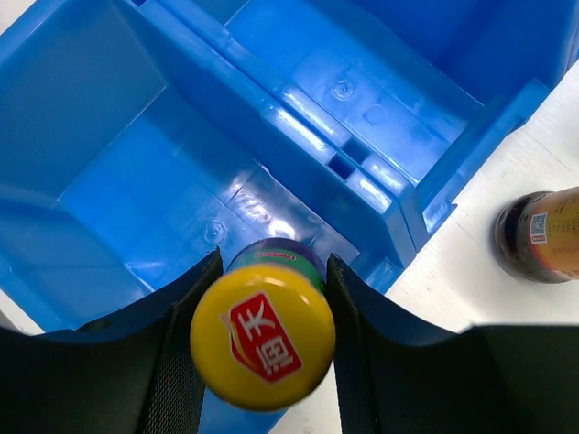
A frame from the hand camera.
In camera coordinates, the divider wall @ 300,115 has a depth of seventeen centimetres.
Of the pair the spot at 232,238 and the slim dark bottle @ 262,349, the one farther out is the spot at 232,238.
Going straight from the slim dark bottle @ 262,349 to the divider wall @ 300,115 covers twelve centimetres.
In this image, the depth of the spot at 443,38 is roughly twenty-six centimetres.
